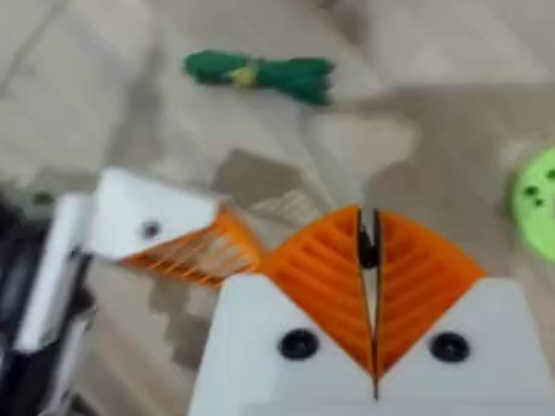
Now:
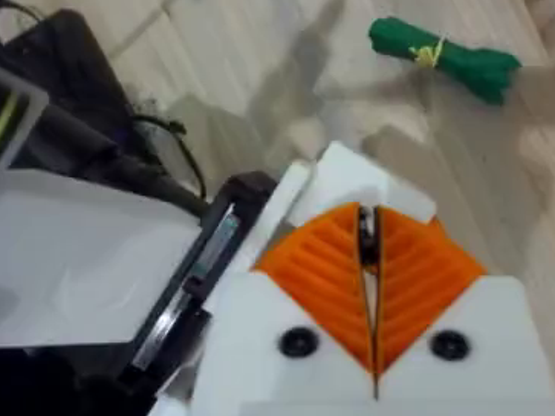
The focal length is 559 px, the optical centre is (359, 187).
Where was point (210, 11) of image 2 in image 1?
[44, 85]
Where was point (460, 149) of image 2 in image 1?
[305, 154]
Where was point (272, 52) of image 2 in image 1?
[111, 108]
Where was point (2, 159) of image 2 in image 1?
out of view
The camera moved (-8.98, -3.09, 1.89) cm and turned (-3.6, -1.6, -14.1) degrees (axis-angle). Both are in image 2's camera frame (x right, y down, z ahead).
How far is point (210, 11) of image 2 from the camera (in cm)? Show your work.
Match in image 1: (44, 85)
Lens distortion: small
Corrected for the turn = (44, 85) rotated by (3.6, 1.6, 14.1) degrees = (97, -22)
Parallax in x = 97 − 210 = -113 px
Pixels from centre = 97 − 359 = -262 px
Depth = (focal length × move right − pixels from centre × move ahead) ÷ parallax = (559 × (-8.98) − (-262) × 1.89) ÷ (-113) = (-5019.82 − (-495.18)) ÷ (-113) = -4524.64 ÷ (-113) = 40.0 cm
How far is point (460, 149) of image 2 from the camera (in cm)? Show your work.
Match in image 1: (305, 154)
Lens distortion: small
Corrected for the turn = (305, 154) rotated by (3.6, 1.6, 14.1) degrees = (334, 109)
Parallax in x = 334 − 460 = -126 px
Pixels from centre = 334 − 359 = -25 px
Depth = (focal length × move right − pixels from centre × move ahead) ÷ parallax = (559 × (-8.98) − (-25) × 1.89) ÷ (-126) = (-5019.82 − (-47.25)) ÷ (-126) = -4972.57 ÷ (-126) = 39.5 cm
